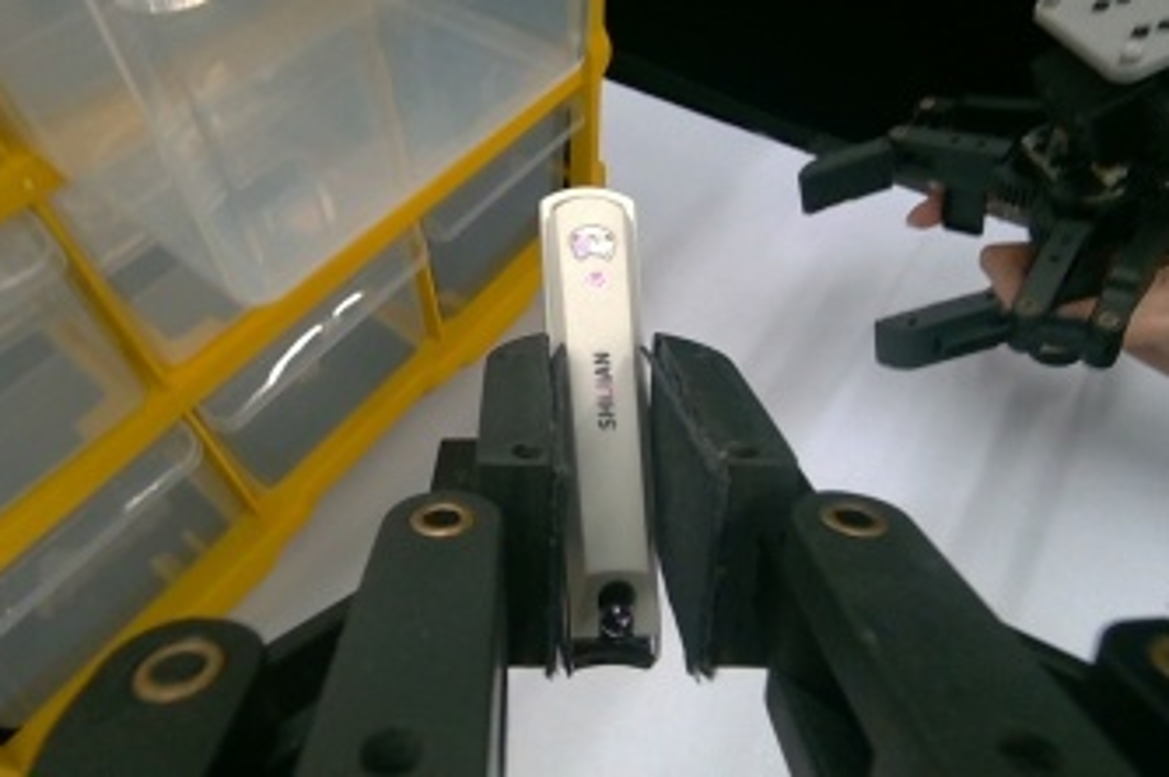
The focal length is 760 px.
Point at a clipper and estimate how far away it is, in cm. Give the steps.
Location: (589, 278)
Endpoints: (587, 189), (614, 664)
Span in the image = √((614 - 587)² + (664 - 189)²) = 476 px
Real span ≈ 6.0 cm
Depth = focal length × real span / span in the image = 760 × 6.0 / 476 = 9.6 cm
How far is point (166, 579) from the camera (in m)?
0.31
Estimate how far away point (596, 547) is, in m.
0.09
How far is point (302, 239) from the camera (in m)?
0.28
